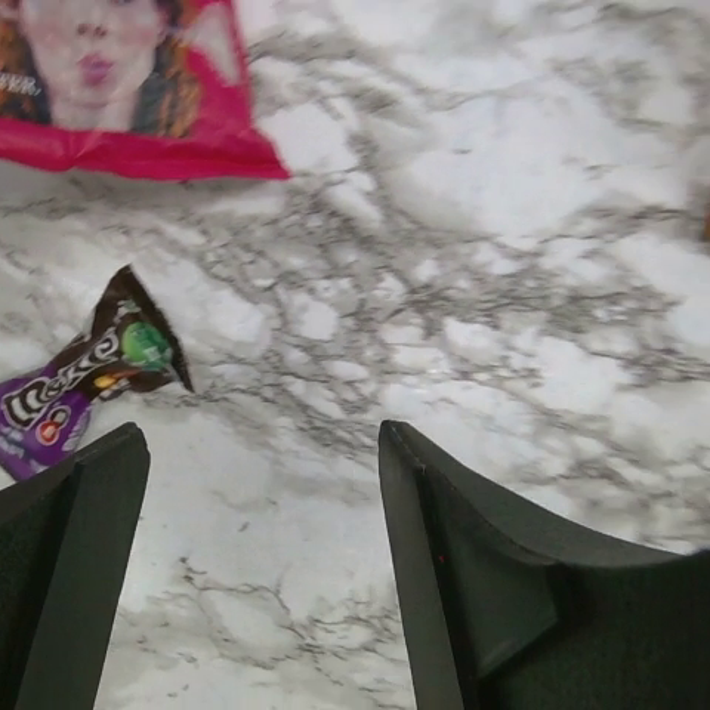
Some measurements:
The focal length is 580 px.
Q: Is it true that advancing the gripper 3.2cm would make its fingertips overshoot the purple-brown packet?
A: No
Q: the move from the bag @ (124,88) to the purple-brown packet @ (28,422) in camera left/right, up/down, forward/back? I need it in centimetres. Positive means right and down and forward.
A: (-5.1, 14.6, 2.2)
